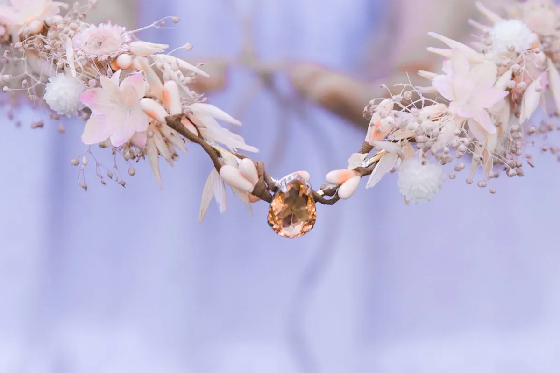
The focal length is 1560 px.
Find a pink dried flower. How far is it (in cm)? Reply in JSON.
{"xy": [470, 89], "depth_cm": 42.3}
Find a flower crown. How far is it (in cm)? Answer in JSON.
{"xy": [175, 115], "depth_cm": 42.2}
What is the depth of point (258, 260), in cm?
55.0
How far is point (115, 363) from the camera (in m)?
0.54
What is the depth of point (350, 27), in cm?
54.0
